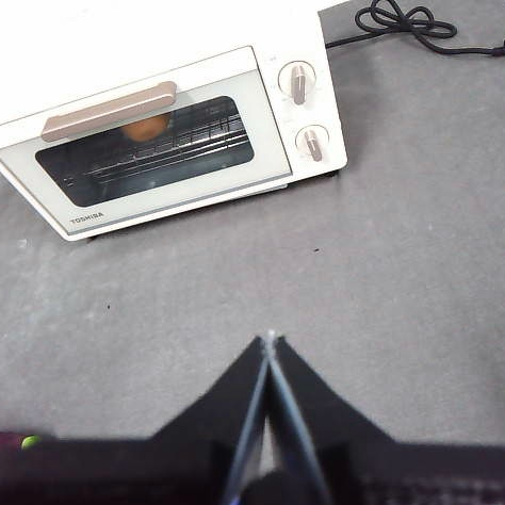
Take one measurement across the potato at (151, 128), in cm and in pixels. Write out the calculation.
Real size ≈ 4.7 cm
Opposite edges: (126, 136), (169, 123)
Size in pixels = sqrt((169 - 126)^2 + (136 - 123)^2) = 45 px
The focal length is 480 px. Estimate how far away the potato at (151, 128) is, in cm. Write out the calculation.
Depth = focal length * real size / size in pixels = 480 * 4.7 / 45 = 50.1 cm
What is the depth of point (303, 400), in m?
0.093
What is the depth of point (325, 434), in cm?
8.1
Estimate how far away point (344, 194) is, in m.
0.568
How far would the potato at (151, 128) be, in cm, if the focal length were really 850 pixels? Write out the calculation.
Depth = focal length * real size / size in pixels = 850 * 4.7 / 45 = 88.8 cm
